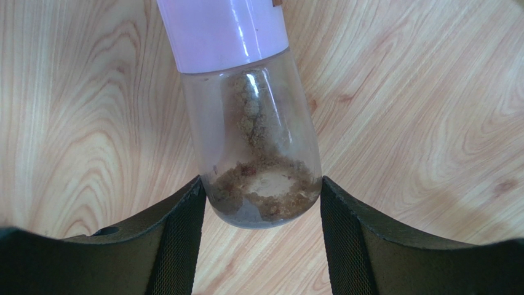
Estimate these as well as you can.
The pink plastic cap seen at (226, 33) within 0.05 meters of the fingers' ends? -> No.
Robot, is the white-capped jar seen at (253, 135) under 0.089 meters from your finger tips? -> Yes.
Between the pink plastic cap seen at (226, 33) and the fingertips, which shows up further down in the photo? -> The fingertips.
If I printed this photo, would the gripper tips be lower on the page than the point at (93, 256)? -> No.
